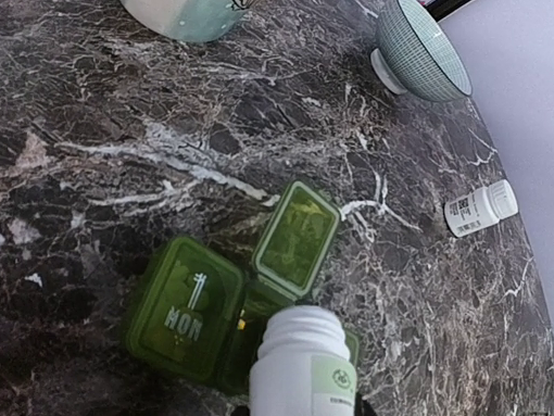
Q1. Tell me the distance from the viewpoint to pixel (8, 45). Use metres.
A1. 0.115 metres.

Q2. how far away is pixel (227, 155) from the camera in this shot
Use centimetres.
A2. 16.8 centimetres.

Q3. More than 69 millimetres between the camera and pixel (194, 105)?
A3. Yep.

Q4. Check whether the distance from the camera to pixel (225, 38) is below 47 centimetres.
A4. Yep.

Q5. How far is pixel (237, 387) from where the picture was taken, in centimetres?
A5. 11.0 centimetres.

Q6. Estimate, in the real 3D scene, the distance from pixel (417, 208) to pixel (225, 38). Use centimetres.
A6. 17.8 centimetres.

